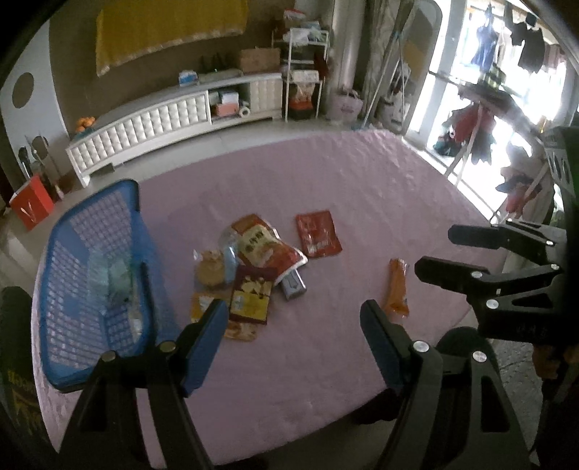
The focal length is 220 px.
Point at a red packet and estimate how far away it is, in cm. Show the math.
Position in the image: (318, 233)
Opposite edges: (299, 239), (335, 230)
Size in pixels = √((335 − 299)² + (239 − 230)²) = 37 px
Real size ≈ 6.0 cm
Depth = focal length × real size ÷ size in pixels = 220 × 6.0 ÷ 37 = 35.7 cm
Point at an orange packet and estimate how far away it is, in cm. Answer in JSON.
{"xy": [397, 287], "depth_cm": 28.2}
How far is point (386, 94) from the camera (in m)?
1.658
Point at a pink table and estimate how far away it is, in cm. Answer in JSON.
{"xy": [362, 180], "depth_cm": 44.8}
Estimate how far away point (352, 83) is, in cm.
148.3
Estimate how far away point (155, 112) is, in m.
1.048
